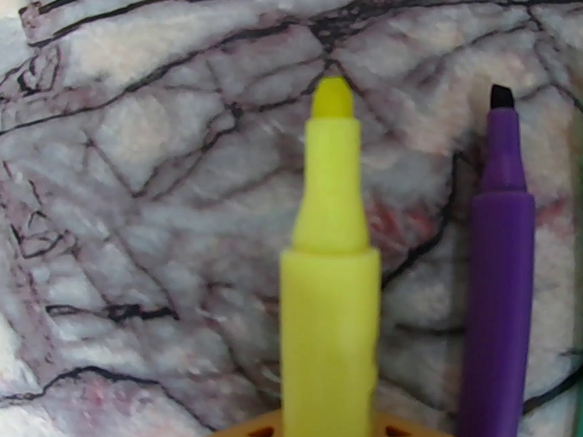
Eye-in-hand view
From the camera's view, is the claim 'the purple pen at x=498, y=257 is not right of the yellow pen at x=329, y=292' mistaken?
a. yes b. no
a.
Going to the yellow pen at x=329, y=292 after the purple pen at x=498, y=257, would the gripper head right or left?
a. left b. right
a.
To bring the camera into contact with one of the yellow pen at x=329, y=292 or the purple pen at x=498, y=257, which needs less travel?
a. the yellow pen b. the purple pen
a.
